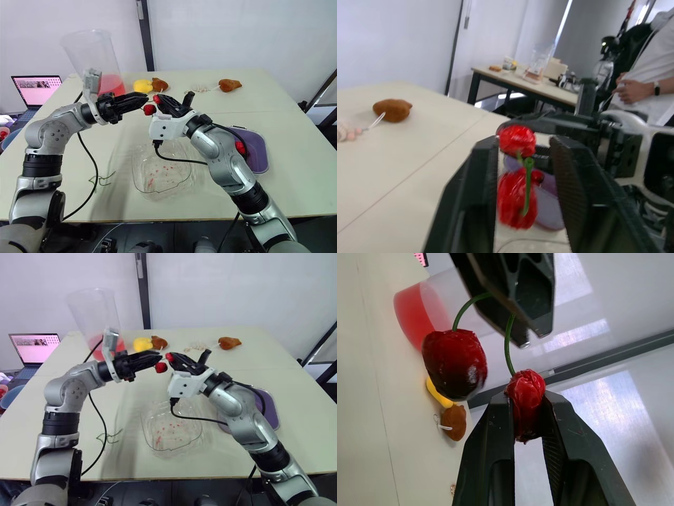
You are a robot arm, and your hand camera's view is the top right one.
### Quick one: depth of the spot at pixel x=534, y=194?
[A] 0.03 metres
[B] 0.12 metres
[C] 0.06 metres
B

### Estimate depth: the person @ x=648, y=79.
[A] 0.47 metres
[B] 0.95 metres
B

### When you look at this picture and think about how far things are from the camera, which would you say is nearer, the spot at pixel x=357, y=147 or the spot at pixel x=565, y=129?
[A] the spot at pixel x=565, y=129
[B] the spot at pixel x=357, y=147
A

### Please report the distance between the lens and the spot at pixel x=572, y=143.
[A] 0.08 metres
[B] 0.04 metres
A

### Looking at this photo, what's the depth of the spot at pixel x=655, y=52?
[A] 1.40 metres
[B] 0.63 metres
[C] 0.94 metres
C

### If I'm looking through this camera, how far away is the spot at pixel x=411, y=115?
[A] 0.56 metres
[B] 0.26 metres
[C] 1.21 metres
A

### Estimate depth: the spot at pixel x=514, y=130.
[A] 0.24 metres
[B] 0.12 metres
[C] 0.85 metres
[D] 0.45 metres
B

